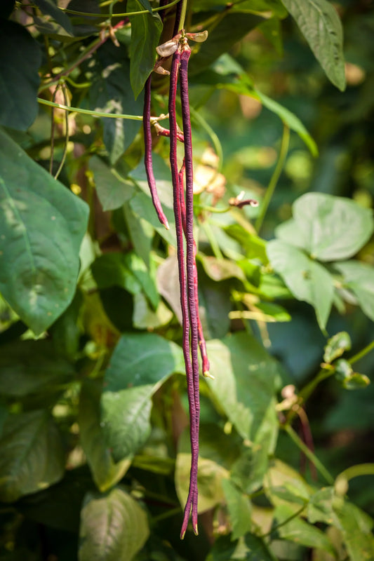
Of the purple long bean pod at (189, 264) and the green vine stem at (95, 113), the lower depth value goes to the purple long bean pod.
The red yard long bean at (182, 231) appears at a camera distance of 56.9cm.
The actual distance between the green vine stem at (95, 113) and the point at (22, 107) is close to 7.5cm.
